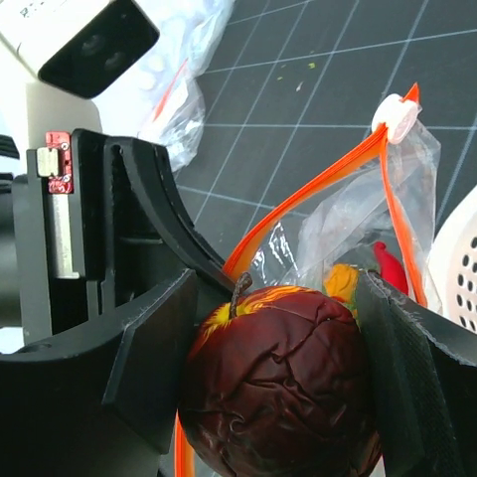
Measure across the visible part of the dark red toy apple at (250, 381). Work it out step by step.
Physical size ≈ 5.6 cm
Edge pixels: (182, 381), (370, 381)
Size in the image = 370 − 182 = 188 px
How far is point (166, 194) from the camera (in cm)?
15.7
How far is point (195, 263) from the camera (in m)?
0.149
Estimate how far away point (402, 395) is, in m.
0.096
